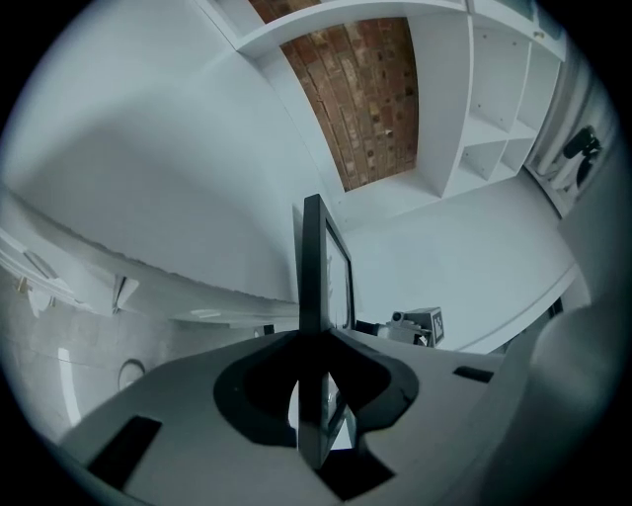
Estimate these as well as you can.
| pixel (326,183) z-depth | 68.5 centimetres |
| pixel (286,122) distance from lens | 31.1 centimetres |
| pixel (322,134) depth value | 48.0 centimetres |
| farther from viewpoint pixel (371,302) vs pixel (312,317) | Pixel (371,302) |
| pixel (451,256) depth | 72.5 centimetres |
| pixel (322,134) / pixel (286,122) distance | 22.4 centimetres |
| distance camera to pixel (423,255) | 78.7 centimetres |
